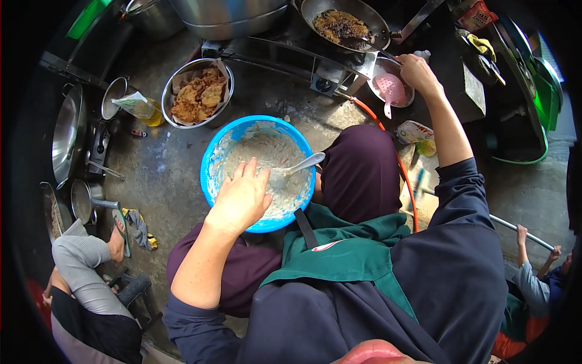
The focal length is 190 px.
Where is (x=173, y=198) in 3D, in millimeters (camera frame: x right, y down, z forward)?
(-527, 47, 674)

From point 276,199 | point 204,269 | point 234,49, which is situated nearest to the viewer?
point 204,269

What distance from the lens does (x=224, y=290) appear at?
0.936 feet

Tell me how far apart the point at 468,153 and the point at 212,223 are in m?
0.428

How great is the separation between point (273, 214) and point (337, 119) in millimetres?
467

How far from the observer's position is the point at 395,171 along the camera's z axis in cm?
32.8

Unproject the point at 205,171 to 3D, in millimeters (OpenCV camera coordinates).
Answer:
(-234, -41, 435)

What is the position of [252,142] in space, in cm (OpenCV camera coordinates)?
(-13.0, -13.2, 52.6)

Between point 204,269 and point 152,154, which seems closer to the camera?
point 204,269

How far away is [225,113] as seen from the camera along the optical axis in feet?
2.263

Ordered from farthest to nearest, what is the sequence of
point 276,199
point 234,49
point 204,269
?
point 234,49, point 276,199, point 204,269

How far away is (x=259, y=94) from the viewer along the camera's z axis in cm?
68.3

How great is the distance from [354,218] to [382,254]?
141 millimetres

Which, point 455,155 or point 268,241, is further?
point 268,241

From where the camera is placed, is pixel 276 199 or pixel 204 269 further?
pixel 276 199

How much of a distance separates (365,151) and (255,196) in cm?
19.5

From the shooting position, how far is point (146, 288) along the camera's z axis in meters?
0.636

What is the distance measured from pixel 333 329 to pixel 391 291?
0.249 feet

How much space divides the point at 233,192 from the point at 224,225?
5.7cm

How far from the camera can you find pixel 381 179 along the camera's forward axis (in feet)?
1.012

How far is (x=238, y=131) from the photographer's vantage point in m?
0.471

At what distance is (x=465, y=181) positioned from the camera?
0.210 metres

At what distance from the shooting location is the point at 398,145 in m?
0.756
